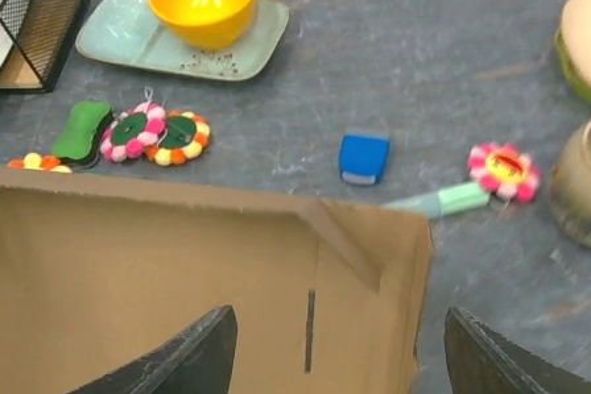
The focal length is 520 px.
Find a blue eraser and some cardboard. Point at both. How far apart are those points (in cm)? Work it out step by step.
Blue eraser: pixel (364, 152), depth ≈ 46.7 cm
Cardboard: pixel (62, 264), depth ≈ 34.2 cm
Gap in the image plane ≈ 22.8 cm
Depth gap = 46.7 - 34.2 = 12.5 cm
Total distance = √(gap in the image plane² + depth gap²) = √(22.8² + 12.5²) = 26.0 cm
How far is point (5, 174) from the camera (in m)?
0.268
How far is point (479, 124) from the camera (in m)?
0.506
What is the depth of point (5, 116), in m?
0.531
